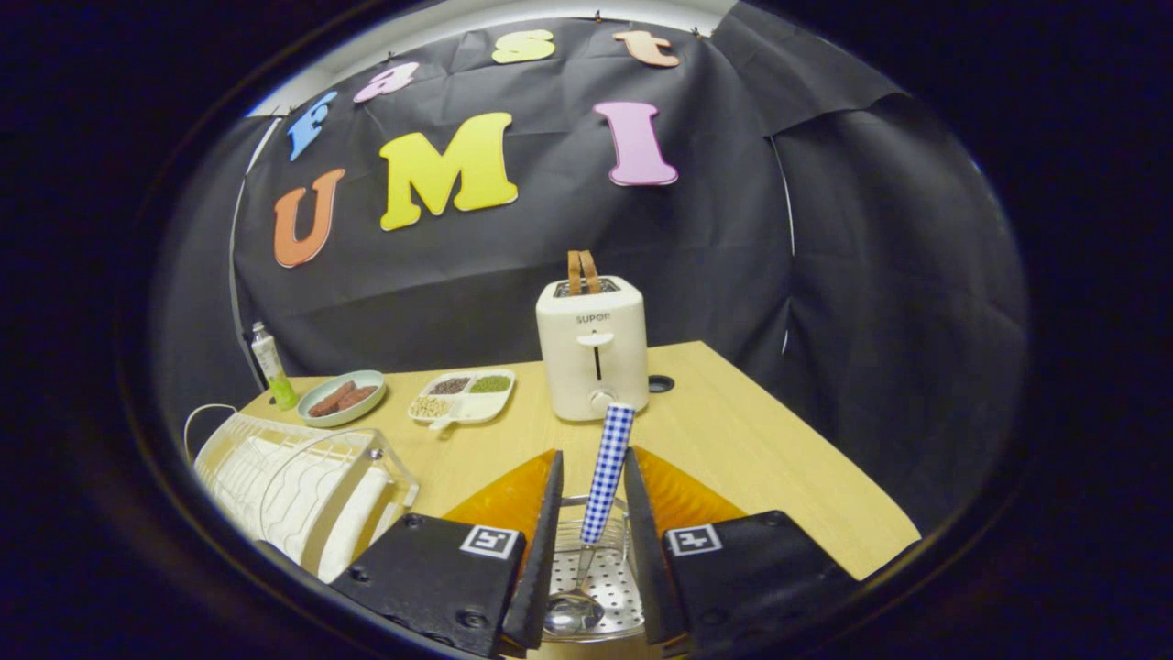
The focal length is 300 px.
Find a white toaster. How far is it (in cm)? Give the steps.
Location: (592, 331)
Opposite edges: (542, 354), (646, 342)
Apparent span = sqrt((646 - 542)^2 + (354 - 342)^2) = 105 px
True span ≈ 11.5 cm
Distance = focal length * true span / apparent span = 300 * 11.5 / 105 = 32.9 cm
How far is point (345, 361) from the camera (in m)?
0.600
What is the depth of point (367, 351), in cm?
60.4
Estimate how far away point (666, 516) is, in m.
0.078
